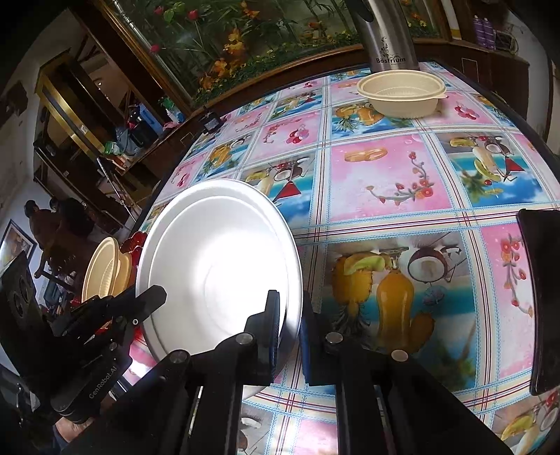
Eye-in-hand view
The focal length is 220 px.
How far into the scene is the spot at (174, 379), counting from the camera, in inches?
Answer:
The camera is 2in from the spot at (174, 379).
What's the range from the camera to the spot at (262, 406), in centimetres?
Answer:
13cm, roughly.
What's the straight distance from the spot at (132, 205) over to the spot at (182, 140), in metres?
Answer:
Around 1.13m.
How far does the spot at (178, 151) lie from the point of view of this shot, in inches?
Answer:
I'd say 55in.
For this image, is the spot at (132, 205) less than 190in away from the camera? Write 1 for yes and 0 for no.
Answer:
1
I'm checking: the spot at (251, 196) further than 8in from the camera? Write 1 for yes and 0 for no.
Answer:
0
